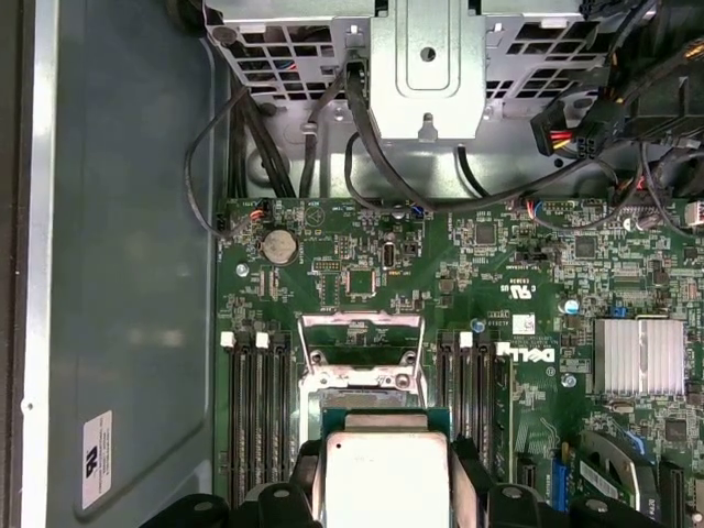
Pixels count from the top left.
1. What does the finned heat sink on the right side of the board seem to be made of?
It seems to be made of silvery metal, probably aluminium.
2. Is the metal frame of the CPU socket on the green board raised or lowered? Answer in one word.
Raised
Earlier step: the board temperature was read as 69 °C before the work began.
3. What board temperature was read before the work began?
69 °C
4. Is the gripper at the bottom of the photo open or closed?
The gripper is closed on a square, silvery processor chip.
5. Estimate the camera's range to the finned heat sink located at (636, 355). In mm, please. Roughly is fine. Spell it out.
Two hundred forty-three millimetres.
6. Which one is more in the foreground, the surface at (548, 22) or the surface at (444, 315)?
The surface at (548, 22).
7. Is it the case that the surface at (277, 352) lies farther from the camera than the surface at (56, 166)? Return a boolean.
True
